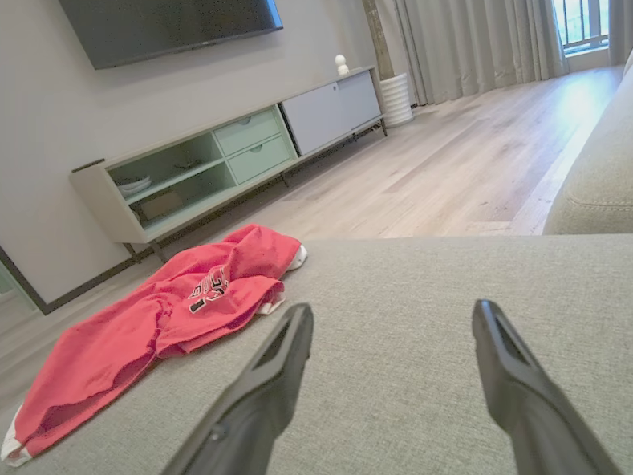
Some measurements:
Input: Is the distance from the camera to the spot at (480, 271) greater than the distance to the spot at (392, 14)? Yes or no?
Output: no
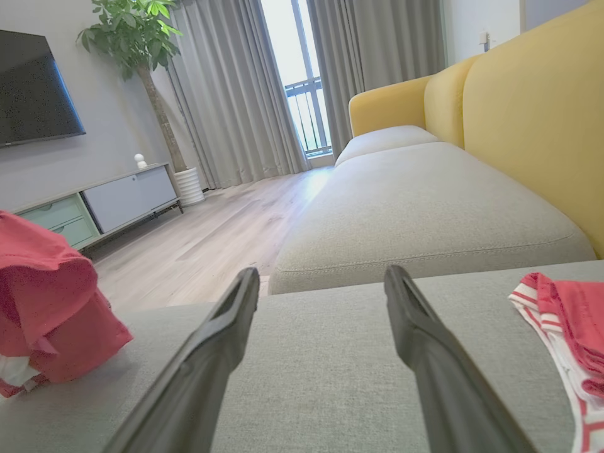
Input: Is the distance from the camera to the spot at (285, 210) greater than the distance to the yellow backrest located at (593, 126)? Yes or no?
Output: yes
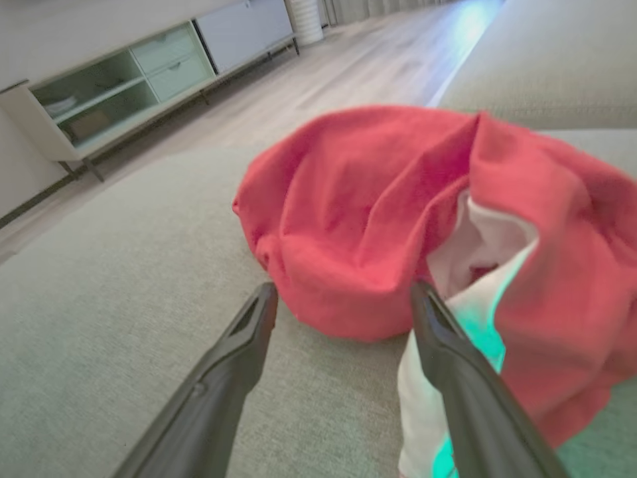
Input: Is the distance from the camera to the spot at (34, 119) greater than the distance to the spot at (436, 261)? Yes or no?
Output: yes
